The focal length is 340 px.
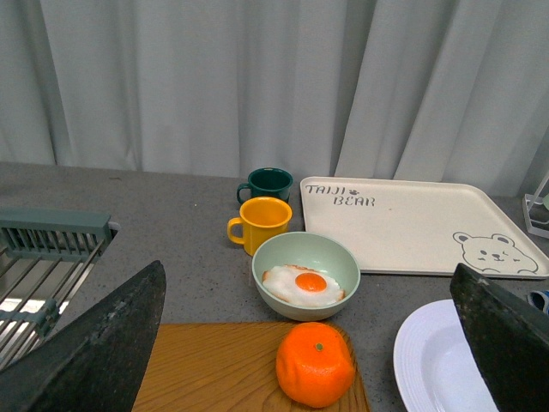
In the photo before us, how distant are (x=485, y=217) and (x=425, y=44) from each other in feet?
1.098

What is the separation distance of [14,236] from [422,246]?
696mm

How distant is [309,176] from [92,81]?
0.449 meters

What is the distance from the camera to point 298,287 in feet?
1.434

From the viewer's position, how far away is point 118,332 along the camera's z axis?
0.243ft

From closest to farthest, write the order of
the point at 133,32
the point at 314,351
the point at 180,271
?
the point at 314,351
the point at 180,271
the point at 133,32

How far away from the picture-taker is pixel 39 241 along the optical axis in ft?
1.961

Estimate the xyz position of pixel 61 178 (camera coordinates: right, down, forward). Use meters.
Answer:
(-0.434, -0.067, 0.693)

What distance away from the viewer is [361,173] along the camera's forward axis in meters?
0.705

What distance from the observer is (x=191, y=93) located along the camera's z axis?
631 millimetres

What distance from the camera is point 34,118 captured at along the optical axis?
26.68 inches

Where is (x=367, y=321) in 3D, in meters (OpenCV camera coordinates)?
(0.119, 0.140, 0.433)

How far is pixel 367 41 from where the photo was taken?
0.556m

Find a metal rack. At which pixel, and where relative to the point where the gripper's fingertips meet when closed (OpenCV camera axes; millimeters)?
(44,265), offset (-396, 73, 468)

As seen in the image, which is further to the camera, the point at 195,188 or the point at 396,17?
the point at 195,188

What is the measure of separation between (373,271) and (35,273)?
0.537m

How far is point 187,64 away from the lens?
0.602 metres

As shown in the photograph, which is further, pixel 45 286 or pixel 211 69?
pixel 211 69
